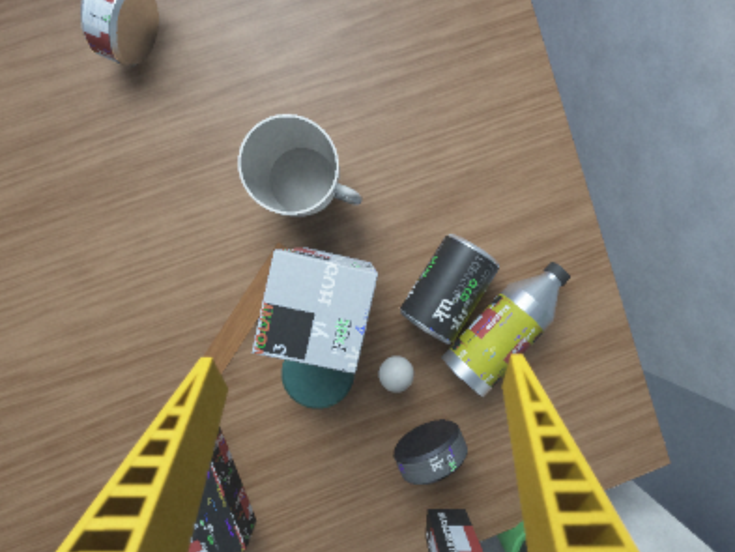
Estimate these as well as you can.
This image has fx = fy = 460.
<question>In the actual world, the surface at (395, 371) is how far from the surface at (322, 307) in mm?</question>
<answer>209</answer>
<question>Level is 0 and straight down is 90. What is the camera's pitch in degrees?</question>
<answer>86</answer>
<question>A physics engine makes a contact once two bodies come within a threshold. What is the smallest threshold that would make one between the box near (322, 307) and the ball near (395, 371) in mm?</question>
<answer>53</answer>
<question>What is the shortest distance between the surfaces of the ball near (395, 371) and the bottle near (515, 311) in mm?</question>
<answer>37</answer>
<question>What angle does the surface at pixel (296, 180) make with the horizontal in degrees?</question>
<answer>0</answer>
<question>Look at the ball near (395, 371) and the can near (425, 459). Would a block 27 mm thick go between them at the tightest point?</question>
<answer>Yes</answer>
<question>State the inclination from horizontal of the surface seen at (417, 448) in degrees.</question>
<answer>89</answer>
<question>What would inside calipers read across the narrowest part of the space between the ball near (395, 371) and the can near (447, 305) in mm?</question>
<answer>45</answer>
